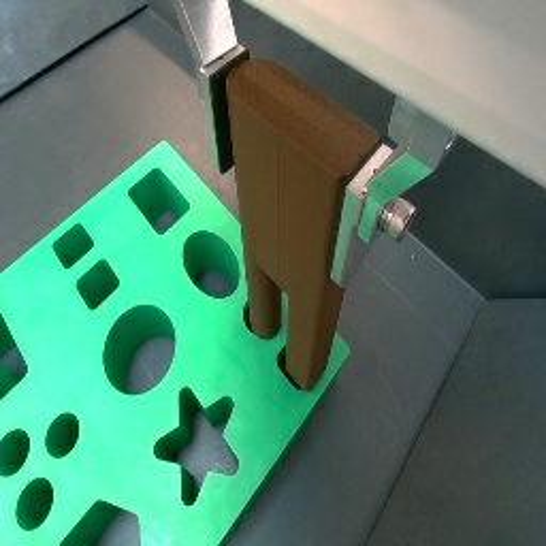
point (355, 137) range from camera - 114 millimetres
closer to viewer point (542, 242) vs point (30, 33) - Point (542, 242)
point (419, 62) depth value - 69 millimetres
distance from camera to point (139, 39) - 471 millimetres
